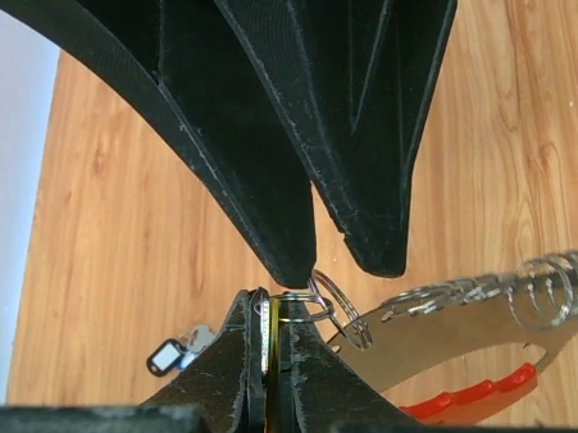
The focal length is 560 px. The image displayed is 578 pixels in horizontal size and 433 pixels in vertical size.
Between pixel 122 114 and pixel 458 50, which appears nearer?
pixel 458 50

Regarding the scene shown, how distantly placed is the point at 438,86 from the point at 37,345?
544mm

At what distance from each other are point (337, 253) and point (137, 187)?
28.6cm

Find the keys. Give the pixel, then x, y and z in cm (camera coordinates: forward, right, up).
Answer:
(168, 356), at (48.3, -10.7, -12.5)

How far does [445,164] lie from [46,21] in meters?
0.29

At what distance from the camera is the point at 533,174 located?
0.34 m

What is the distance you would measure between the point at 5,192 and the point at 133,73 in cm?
71.2

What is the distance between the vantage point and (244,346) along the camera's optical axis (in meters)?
0.10

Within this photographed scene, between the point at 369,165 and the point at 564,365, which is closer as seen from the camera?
the point at 369,165

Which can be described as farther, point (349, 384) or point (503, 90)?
point (503, 90)

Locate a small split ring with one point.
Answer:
(326, 301)

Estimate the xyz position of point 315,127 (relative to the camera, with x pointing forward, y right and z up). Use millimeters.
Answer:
(121, 6, 19)

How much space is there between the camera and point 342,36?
12.8cm

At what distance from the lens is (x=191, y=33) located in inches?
5.72

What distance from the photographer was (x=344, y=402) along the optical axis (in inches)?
3.16

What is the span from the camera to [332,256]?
41.3 cm

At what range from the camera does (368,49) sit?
0.433 ft

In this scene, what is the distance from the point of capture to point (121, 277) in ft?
1.91

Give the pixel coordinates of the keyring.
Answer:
(473, 395)

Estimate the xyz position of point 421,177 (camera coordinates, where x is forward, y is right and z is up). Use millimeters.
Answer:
(384, 90, 27)
